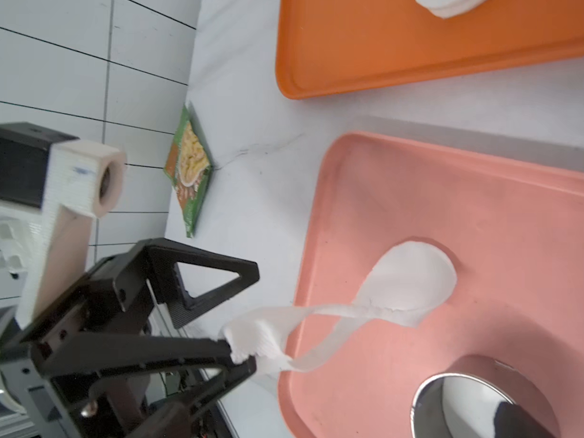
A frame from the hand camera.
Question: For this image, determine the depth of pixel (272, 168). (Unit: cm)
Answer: About 37.2 cm

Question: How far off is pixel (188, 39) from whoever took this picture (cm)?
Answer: About 57.0 cm

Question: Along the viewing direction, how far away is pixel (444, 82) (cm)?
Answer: About 20.6 cm

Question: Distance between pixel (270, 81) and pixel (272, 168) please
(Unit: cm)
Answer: About 9.1 cm

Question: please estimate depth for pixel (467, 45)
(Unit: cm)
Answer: About 19.3 cm

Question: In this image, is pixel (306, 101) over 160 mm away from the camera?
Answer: Yes

